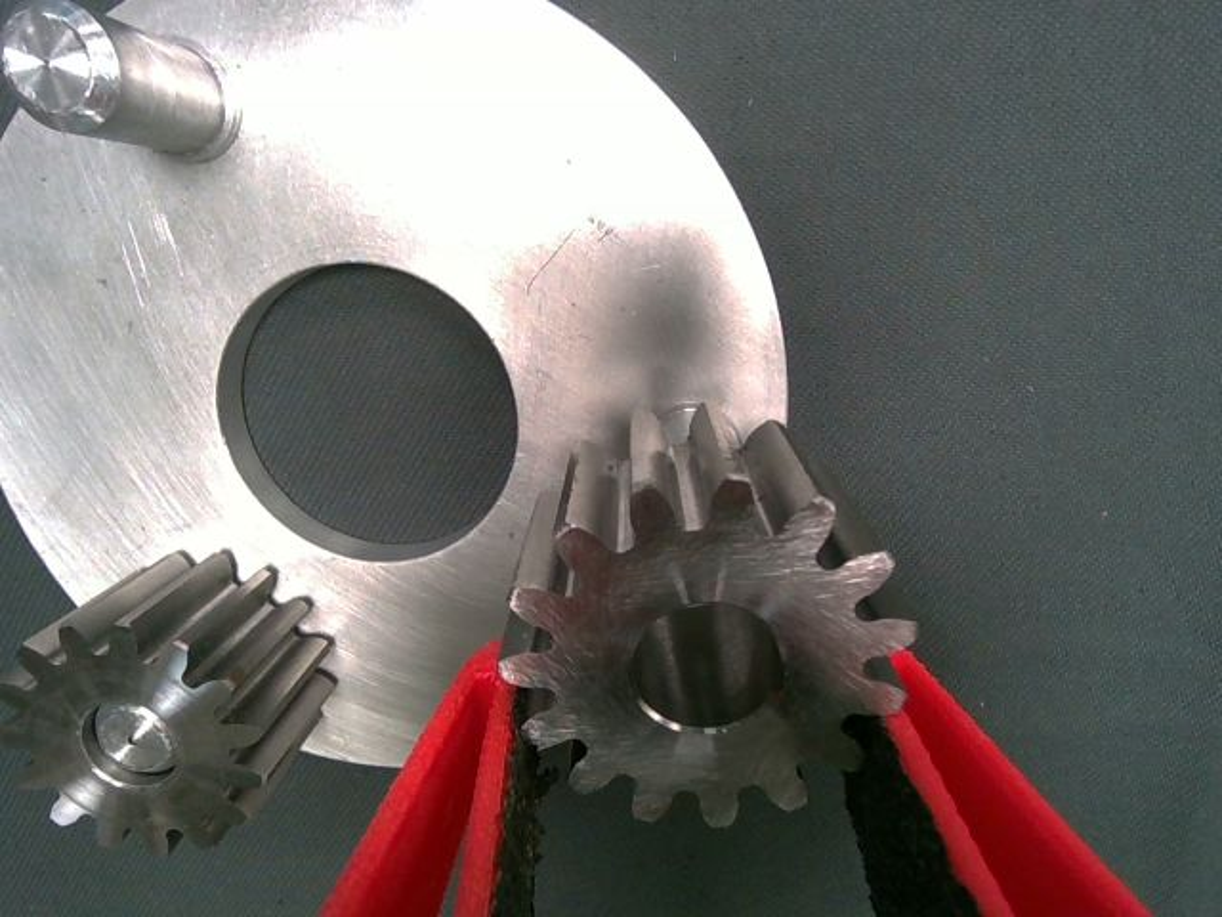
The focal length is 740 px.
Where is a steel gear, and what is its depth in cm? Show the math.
Location: (167, 702)
Endpoints: (105, 594), (241, 822)
Size in the image = √((241 - 105)² + (822 - 594)²) = 265 px
Physical size ≈ 4.0 cm
Depth = focal length × physical size / size in the image = 740 × 4.0 / 265 = 11.2 cm
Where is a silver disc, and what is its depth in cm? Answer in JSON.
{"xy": [468, 144], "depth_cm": 10.8}
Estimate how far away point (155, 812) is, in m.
0.11
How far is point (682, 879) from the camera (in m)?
0.16
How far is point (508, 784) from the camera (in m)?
0.07
